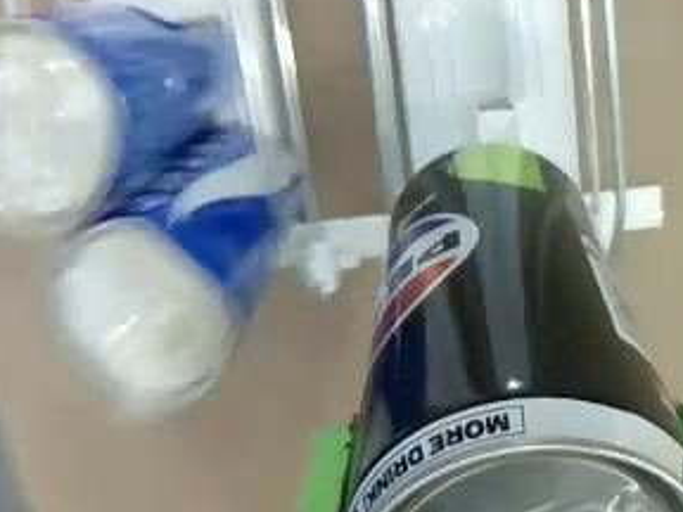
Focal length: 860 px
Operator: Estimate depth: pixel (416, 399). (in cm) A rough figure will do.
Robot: In this image, the depth of pixel (416, 399) is roughly 12 centimetres.
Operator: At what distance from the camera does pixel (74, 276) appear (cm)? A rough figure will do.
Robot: Relative to the camera, pixel (74, 276) sits at a depth of 21 centimetres.
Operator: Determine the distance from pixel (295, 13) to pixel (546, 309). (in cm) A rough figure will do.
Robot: Measured in 3D, the distance from pixel (295, 13) to pixel (546, 309) is 22 centimetres.
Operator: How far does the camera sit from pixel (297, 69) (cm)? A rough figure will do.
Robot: Pixel (297, 69) appears at a camera distance of 33 centimetres.
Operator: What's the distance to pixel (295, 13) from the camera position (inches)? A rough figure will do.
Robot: In this image, the depth of pixel (295, 13) is roughly 13 inches.
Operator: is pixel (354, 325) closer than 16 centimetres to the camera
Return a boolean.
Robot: False
